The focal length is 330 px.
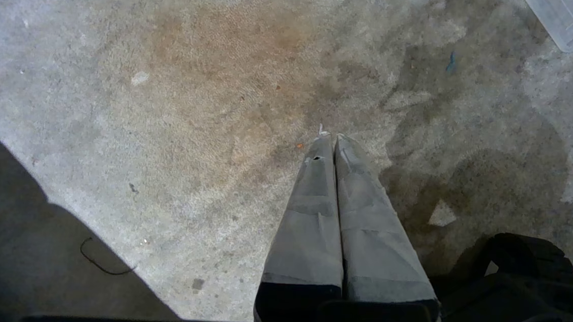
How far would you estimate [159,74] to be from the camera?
493 mm

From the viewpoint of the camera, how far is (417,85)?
47.4 centimetres

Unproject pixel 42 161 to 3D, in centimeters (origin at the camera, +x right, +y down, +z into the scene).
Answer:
(-38.5, 0.1, 53.2)

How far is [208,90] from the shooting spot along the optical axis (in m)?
0.493

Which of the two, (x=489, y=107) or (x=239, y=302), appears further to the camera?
(x=239, y=302)

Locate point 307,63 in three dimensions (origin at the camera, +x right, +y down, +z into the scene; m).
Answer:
(0.030, -0.142, 0.478)

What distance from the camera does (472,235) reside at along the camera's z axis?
51.7 centimetres

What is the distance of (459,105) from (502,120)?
7.0 centimetres

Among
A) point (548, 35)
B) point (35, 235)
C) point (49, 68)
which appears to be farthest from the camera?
point (35, 235)

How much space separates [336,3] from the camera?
459 mm

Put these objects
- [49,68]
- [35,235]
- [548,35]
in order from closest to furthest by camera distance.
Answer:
[548,35] → [49,68] → [35,235]

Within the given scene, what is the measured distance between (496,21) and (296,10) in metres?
0.284

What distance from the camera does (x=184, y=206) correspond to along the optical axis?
53.3 centimetres

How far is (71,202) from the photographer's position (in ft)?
1.784

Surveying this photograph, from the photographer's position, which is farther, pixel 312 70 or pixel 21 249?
pixel 21 249

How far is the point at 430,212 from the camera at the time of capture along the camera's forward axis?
0.513 meters

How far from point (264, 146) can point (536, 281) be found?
1.234 feet

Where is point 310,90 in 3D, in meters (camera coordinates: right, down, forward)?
(0.036, -0.103, 0.485)

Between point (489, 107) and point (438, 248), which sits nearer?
point (489, 107)

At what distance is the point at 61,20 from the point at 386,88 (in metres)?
0.481

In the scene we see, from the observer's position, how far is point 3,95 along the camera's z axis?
1.686ft

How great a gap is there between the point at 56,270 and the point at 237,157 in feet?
1.229

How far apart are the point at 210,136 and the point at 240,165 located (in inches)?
2.47
